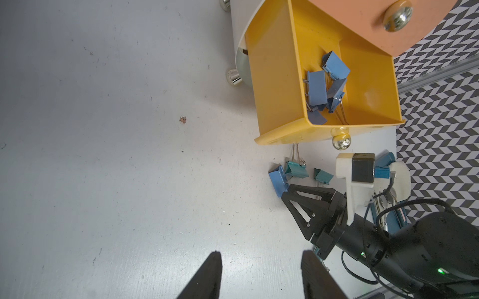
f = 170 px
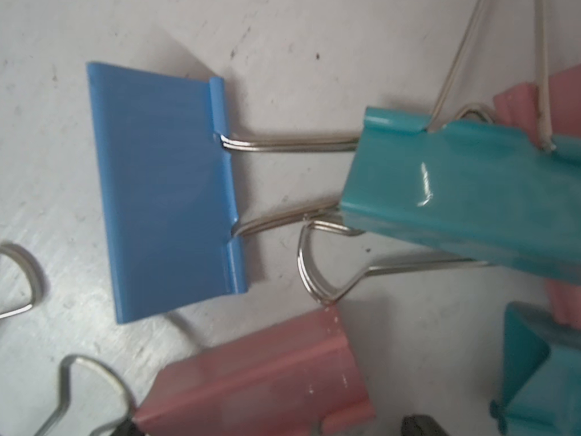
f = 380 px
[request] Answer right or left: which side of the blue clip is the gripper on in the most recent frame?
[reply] right
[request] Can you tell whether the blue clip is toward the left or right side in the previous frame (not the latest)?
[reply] right
